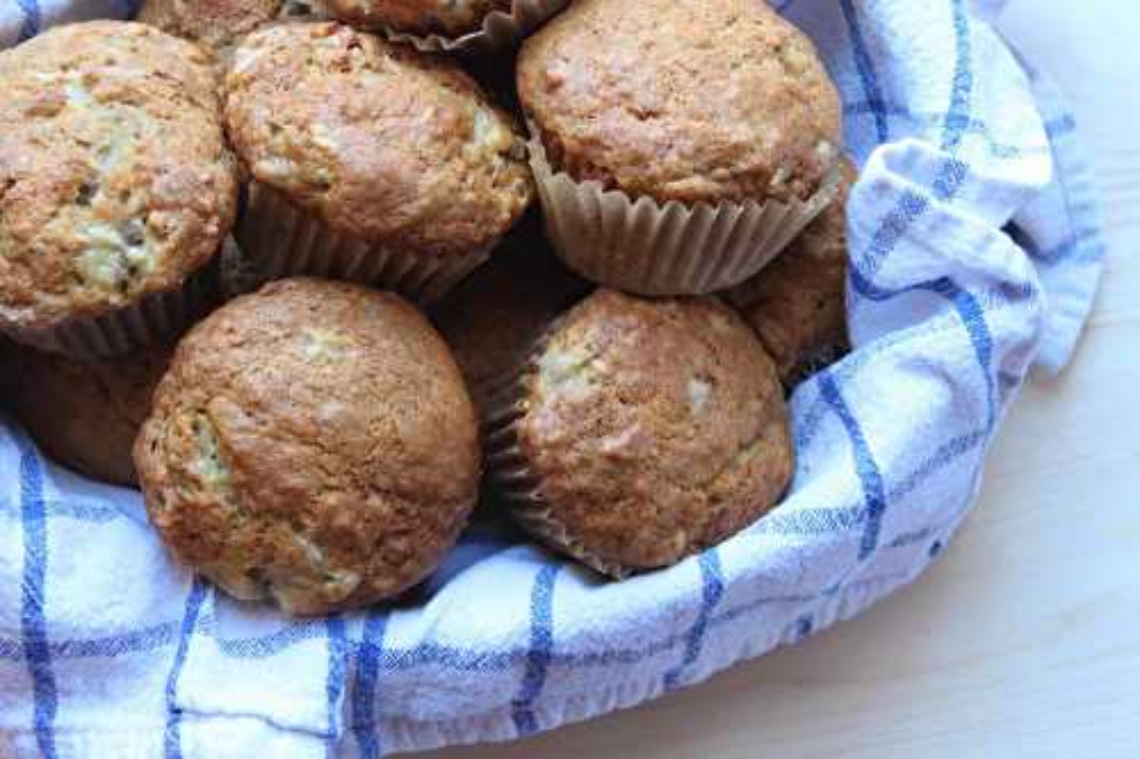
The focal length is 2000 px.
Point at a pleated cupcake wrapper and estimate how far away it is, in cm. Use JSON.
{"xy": [664, 233], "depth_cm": 44.9}
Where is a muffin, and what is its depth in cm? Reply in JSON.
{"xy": [308, 447], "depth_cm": 43.1}
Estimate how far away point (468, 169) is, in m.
0.445
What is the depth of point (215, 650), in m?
0.440
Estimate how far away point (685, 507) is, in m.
0.453
